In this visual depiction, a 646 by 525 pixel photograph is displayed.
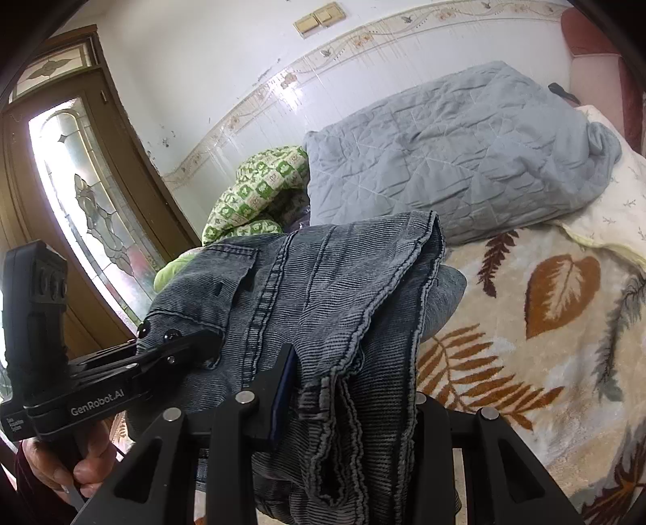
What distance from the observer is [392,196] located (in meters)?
0.37

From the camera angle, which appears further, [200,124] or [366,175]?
[200,124]

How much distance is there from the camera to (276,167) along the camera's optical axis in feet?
1.94

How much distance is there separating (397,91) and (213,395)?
86.5cm

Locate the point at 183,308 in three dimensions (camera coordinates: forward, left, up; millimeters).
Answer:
(163, 108, -18)

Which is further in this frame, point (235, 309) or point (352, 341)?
point (235, 309)

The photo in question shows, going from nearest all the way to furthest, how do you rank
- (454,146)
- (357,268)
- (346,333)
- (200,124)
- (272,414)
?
(272,414) < (346,333) < (357,268) < (454,146) < (200,124)

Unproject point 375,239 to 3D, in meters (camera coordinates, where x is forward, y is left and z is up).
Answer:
(0.144, -0.028, 0.027)

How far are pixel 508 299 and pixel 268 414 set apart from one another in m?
0.30

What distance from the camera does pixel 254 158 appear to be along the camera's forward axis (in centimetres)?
76.6

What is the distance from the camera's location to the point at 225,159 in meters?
0.94

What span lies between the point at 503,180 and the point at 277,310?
0.35 m

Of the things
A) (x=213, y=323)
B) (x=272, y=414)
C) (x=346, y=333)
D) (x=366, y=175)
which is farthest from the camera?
(x=366, y=175)

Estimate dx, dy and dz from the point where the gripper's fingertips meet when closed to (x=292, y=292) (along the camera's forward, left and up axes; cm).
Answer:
(2.9, 2.4, 3.2)

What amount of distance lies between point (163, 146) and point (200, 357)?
4.586ft

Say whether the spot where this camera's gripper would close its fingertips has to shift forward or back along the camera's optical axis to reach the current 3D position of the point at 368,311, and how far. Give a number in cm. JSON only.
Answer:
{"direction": "back", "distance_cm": 3.0}

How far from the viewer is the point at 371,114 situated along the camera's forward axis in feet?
1.44

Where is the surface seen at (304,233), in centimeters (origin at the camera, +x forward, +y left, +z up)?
(18.0, 1.7, 3.8)

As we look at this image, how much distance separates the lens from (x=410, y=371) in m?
0.09

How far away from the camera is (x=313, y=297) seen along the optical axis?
14.5 centimetres

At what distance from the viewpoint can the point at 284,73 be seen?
631 mm

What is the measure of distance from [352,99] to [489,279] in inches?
28.07

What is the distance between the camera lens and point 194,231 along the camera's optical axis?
3.771 feet

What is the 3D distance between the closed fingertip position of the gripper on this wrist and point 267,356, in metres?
0.04

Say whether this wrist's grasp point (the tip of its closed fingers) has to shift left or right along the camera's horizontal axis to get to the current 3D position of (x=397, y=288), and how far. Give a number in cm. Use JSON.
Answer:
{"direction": "right", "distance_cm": 3.2}

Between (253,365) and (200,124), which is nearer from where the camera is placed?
(253,365)

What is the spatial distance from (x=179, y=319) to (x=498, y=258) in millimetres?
393
